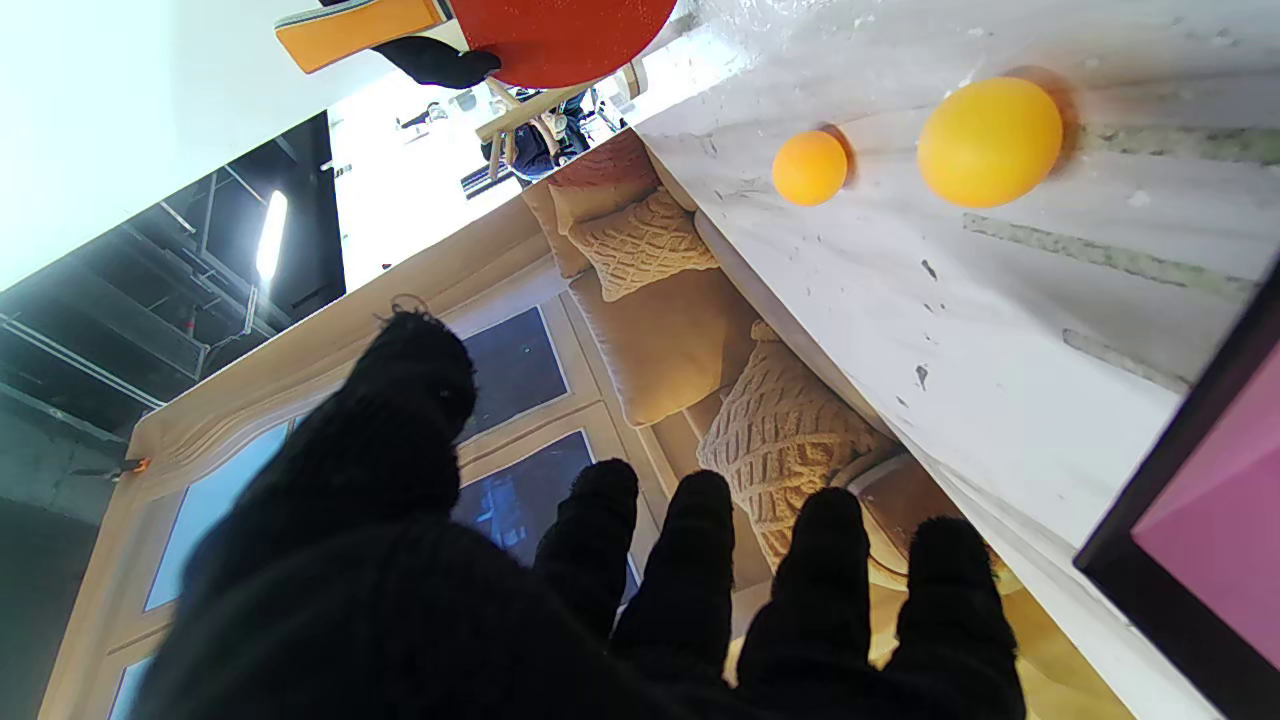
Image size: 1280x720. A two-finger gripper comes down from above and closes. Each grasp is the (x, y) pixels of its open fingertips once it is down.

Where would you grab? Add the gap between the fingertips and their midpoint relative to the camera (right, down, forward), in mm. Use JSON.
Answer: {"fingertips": [[981, 12], [1055, 230]], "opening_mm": 73, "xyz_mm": [122, -76, 172]}

